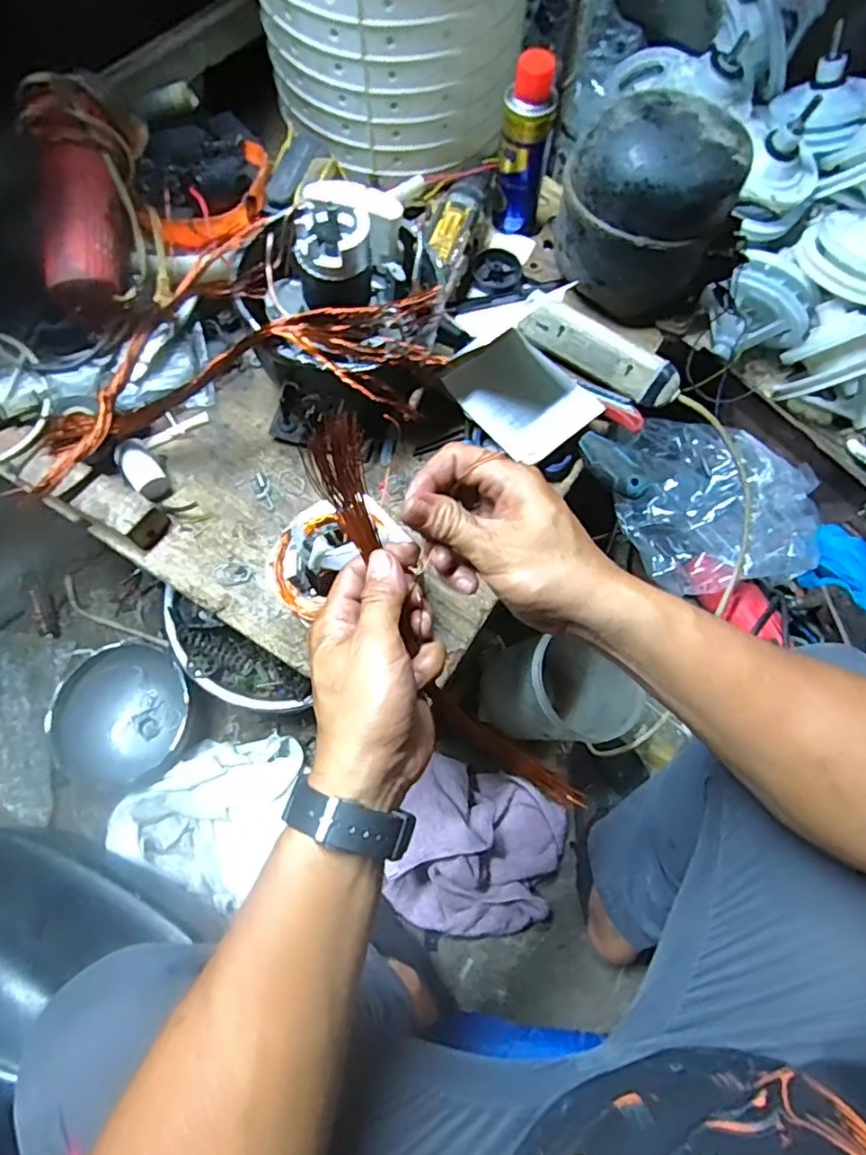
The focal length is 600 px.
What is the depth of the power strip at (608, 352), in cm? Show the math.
Endpoints: (528, 313), (679, 393)
Physical size ≈ 17.5 cm
Apparent size = √((679 - 528)² + (393 - 313)²) = 171 px
Depth = focal length · physical size / apparent size = 600 · 17.5 / 171 = 61.4 cm
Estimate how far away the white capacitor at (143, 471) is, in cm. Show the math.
Endpoints: (121, 443), (163, 500)
Physical size ≈ 6.7 cm
Apparent size = √((163 - 121)² + (500 - 443)²) = 71 px
Depth = focal length · physical size / apparent size = 600 · 6.7 / 71 = 56.6 cm
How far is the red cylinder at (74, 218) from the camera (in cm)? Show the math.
Endpoints: (74, 76), (112, 329)
Physical size ≈ 23.0 cm
Apparent size = √((112 - 74)² + (329 - 76)²) = 256 px
Depth = focal length · physical size / apparent size = 600 · 23.0 / 256 = 53.9 cm
